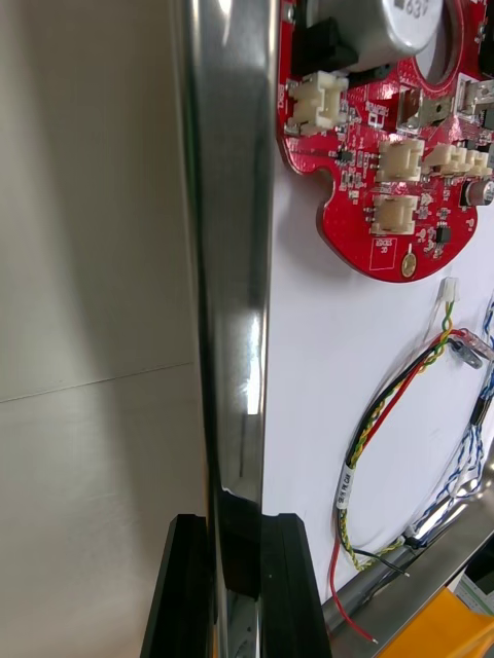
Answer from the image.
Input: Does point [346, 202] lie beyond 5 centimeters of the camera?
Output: Yes.
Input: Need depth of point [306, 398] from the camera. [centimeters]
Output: 17.6
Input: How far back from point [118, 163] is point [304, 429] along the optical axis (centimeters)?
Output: 8.7
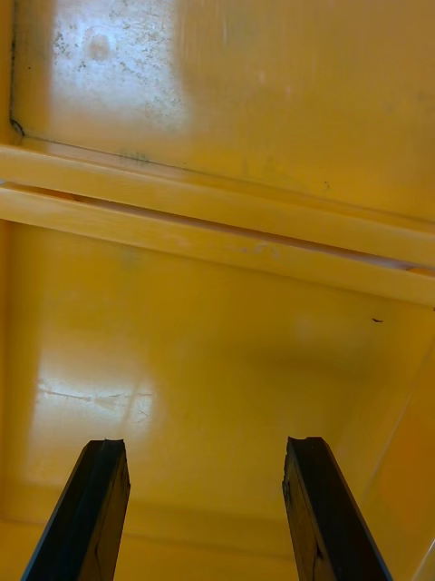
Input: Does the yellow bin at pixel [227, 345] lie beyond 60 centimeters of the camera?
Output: No.
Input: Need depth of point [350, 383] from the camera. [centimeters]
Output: 26.2
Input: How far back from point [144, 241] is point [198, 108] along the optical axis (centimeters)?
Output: 3.4
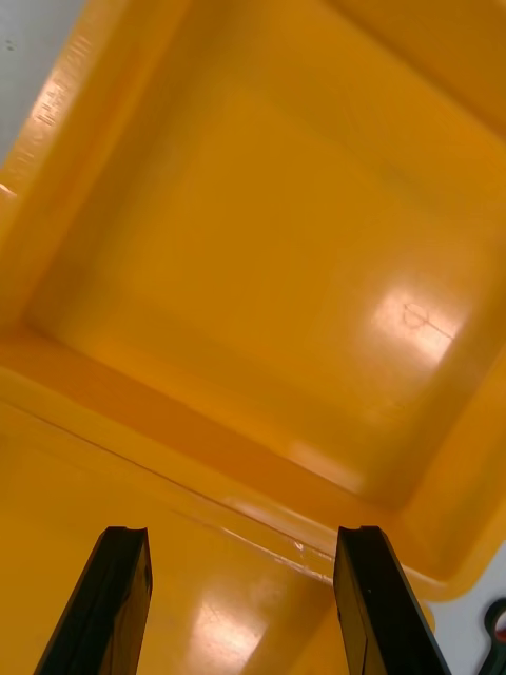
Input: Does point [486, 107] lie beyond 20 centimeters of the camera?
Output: Yes.
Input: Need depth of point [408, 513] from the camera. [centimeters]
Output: 30.8
